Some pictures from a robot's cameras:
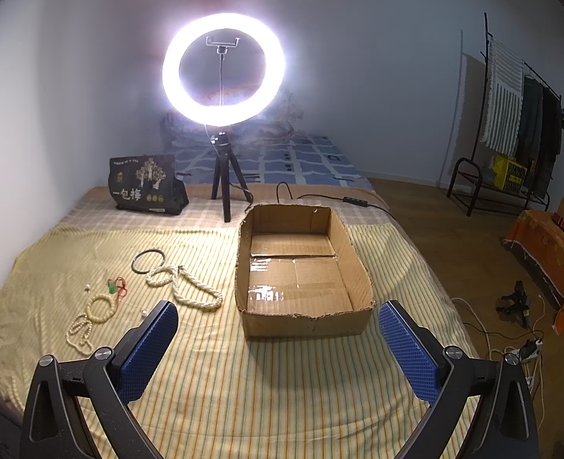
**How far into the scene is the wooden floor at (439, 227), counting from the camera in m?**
1.262 meters

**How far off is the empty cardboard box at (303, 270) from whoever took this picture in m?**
0.400 meters

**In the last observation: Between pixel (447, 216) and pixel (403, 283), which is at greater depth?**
pixel (447, 216)

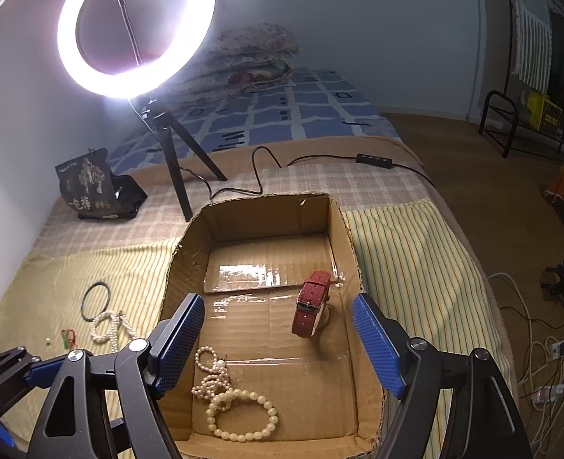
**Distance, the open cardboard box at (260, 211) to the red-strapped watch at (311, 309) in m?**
0.143 meters

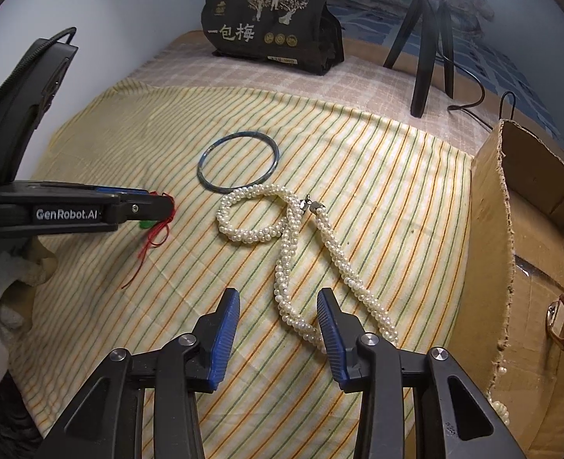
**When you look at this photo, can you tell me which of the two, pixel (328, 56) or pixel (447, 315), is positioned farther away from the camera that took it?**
pixel (328, 56)

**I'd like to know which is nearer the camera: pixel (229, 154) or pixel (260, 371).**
pixel (260, 371)

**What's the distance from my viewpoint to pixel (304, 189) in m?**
0.172 meters

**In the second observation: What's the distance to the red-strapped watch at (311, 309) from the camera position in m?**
0.184 meters

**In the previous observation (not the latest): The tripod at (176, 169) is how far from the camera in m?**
0.346 meters

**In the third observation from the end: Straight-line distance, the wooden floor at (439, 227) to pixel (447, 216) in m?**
0.210 meters

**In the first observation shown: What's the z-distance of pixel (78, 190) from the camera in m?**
0.577 meters

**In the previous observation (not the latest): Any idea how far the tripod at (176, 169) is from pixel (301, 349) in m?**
0.313 meters

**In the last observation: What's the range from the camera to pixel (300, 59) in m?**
0.254 meters

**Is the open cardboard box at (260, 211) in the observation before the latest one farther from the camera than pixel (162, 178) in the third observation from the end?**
no

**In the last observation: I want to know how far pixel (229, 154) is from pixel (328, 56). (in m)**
0.204 meters

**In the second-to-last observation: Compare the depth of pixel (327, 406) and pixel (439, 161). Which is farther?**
pixel (439, 161)

